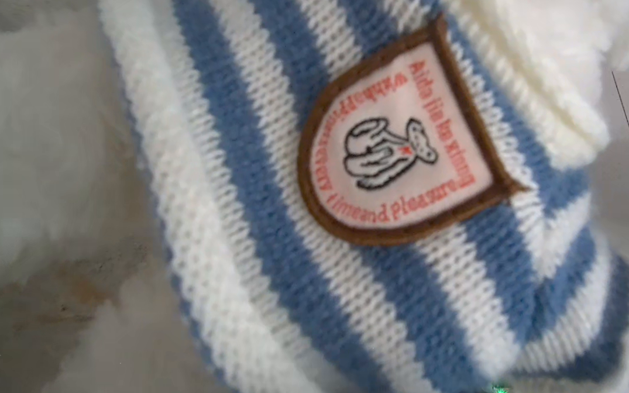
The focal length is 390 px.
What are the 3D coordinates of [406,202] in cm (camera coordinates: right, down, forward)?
(1.5, 0.1, 6.1)

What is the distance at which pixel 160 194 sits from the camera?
0.067 meters

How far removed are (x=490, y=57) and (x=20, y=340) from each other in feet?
0.539

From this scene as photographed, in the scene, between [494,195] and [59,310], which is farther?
[59,310]

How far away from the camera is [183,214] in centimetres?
6.7

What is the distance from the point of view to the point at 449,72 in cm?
5.7

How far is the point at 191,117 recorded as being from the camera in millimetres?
68

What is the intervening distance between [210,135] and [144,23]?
2.2cm

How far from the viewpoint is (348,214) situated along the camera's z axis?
64 mm

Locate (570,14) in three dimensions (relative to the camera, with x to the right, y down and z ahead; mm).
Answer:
(46, -30, 62)

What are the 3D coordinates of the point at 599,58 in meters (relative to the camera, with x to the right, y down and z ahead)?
(0.056, -0.025, 0.067)

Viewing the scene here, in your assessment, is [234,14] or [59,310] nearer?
[234,14]

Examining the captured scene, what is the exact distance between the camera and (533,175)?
5.6cm

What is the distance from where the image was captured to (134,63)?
0.068 metres

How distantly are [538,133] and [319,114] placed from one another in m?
0.035

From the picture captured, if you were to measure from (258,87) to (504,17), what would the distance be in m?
0.041

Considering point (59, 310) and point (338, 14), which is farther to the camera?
point (59, 310)

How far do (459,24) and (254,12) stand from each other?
0.035 meters

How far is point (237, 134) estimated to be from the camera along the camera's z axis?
68 millimetres

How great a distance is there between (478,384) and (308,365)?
0.094 ft

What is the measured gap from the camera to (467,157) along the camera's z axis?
5.8 cm
